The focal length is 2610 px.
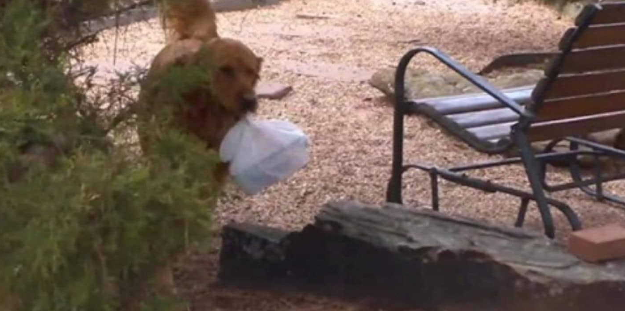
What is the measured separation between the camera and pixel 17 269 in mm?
4110

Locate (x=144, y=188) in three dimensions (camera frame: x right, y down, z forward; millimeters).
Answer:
(-275, 55, 4289)

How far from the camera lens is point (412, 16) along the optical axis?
22.0 meters

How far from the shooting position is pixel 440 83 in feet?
45.7

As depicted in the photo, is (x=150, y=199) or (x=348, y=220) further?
(x=348, y=220)

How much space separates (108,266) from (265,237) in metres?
3.29

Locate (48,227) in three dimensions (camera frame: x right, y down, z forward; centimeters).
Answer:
(-41, 11, 405)

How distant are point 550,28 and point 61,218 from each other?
55.5 feet

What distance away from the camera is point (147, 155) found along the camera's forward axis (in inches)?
186

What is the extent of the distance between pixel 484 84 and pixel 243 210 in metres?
1.79

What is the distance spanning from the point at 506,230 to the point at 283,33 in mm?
12339

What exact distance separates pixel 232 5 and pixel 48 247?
1821 cm

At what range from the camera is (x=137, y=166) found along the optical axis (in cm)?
453

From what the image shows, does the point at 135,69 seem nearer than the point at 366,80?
Yes

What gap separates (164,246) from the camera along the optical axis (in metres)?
4.43

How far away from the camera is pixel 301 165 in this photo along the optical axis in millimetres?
7352

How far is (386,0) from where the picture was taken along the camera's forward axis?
24109 mm

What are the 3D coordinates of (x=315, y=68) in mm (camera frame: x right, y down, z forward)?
(21, -548, 16453)

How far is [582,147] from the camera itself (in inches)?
411

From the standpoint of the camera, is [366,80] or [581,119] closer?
[581,119]

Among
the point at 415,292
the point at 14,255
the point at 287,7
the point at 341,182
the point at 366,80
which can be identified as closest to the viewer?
the point at 14,255

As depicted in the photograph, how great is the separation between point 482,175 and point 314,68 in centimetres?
546

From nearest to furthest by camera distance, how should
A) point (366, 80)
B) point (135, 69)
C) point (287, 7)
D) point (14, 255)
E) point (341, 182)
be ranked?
point (14, 255) → point (135, 69) → point (341, 182) → point (366, 80) → point (287, 7)
